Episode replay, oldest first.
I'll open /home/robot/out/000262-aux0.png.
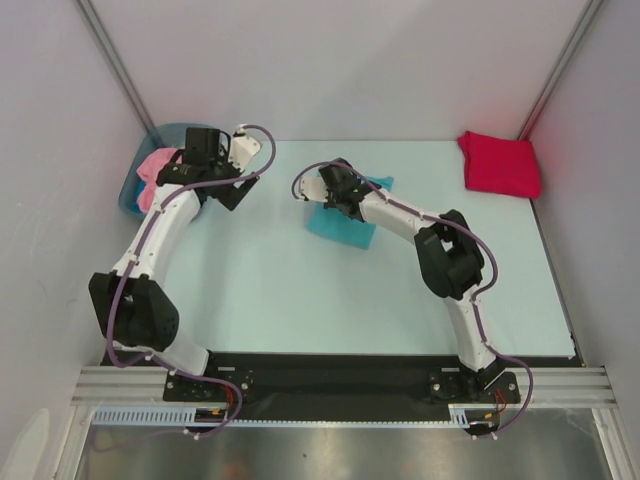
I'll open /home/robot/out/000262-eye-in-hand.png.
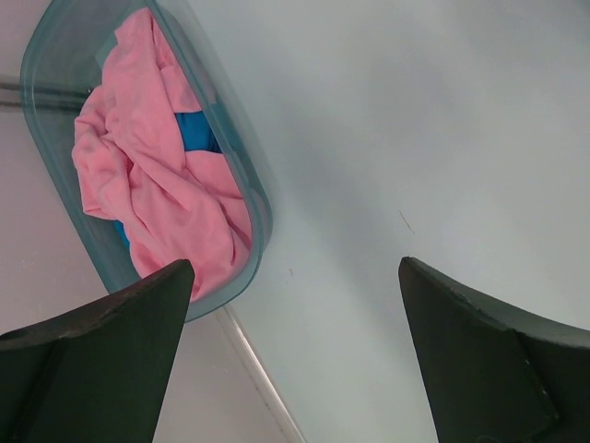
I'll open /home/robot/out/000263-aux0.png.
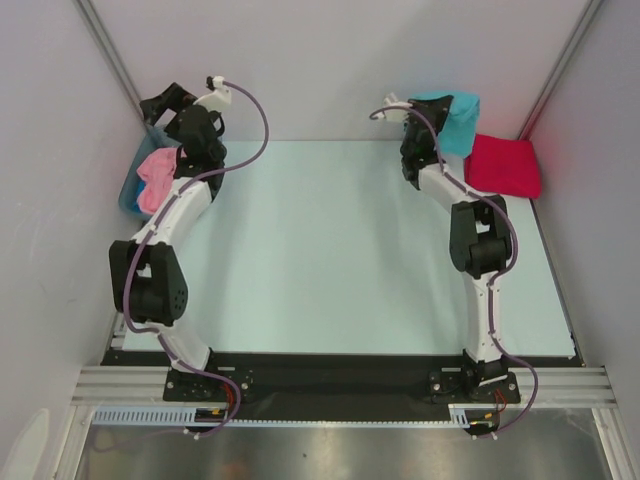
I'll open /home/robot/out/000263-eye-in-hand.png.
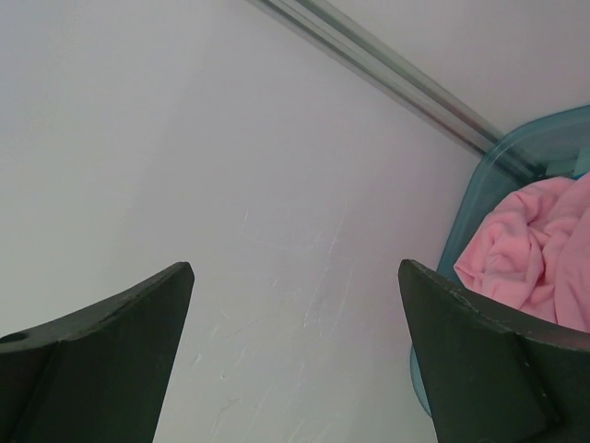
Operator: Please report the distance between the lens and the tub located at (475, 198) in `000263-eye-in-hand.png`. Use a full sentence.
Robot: In camera coordinates, the tub located at (475, 198) in `000263-eye-in-hand.png` has a depth of 47.0 cm.
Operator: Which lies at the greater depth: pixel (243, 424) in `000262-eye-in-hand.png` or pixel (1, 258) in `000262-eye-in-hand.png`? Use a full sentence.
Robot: Comparing pixel (1, 258) in `000262-eye-in-hand.png` and pixel (243, 424) in `000262-eye-in-hand.png`, the more distant object is pixel (243, 424) in `000262-eye-in-hand.png`.
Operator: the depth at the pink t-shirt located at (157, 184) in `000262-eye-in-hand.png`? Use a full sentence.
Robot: The pink t-shirt located at (157, 184) in `000262-eye-in-hand.png` is at a depth of 36.2 cm.
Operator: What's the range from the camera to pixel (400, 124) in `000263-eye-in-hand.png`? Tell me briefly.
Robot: Pixel (400, 124) in `000263-eye-in-hand.png` appears at a camera distance of 43.8 cm.
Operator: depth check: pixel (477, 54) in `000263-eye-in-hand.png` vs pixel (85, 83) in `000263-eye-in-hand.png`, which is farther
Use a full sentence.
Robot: Of the pair pixel (477, 54) in `000263-eye-in-hand.png` and pixel (85, 83) in `000263-eye-in-hand.png`, the one farther out is pixel (477, 54) in `000263-eye-in-hand.png`.
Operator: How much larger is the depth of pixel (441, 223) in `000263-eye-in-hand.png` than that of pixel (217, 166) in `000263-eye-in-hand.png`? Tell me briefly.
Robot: Depth-wise, pixel (441, 223) in `000263-eye-in-hand.png` exceeds pixel (217, 166) in `000263-eye-in-hand.png` by 11.4 cm.
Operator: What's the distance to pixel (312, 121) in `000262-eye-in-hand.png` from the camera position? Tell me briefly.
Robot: From the lens, pixel (312, 121) in `000262-eye-in-hand.png` is about 35.5 cm away.
